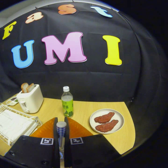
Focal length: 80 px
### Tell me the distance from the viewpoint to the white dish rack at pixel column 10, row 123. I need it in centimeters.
24.0 centimeters

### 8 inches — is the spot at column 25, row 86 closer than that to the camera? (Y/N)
N

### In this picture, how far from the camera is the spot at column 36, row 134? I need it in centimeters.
5.3 centimeters

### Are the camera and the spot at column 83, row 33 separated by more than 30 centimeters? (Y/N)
Y

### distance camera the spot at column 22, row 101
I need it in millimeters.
329 millimeters

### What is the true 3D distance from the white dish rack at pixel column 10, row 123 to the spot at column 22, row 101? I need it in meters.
0.209 meters

